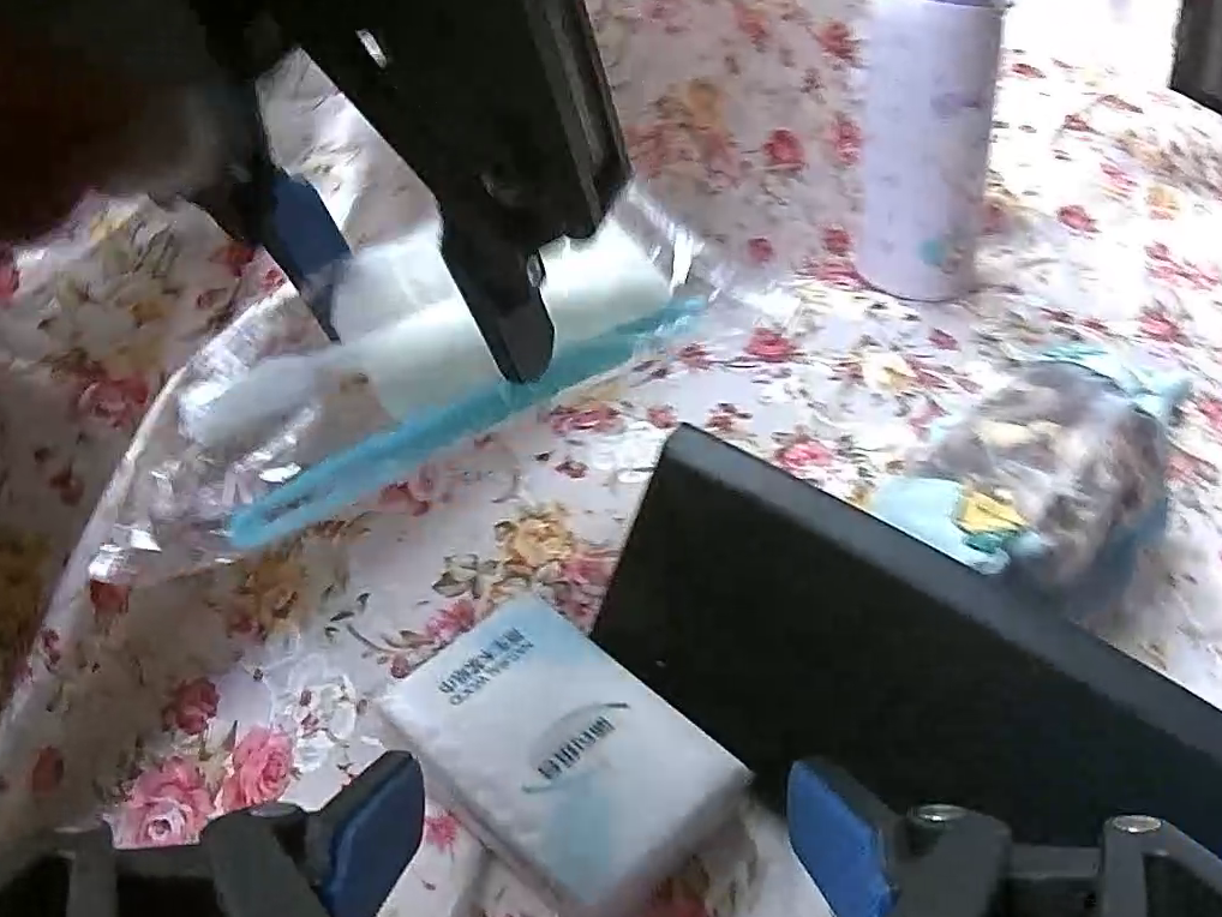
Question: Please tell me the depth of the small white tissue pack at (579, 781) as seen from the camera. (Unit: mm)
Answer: 187

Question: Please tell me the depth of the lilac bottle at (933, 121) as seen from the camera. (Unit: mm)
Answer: 335

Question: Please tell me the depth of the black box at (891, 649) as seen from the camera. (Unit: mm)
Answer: 188

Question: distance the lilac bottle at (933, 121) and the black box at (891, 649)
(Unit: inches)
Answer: 10.4

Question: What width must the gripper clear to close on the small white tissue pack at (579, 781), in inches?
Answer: 2.0

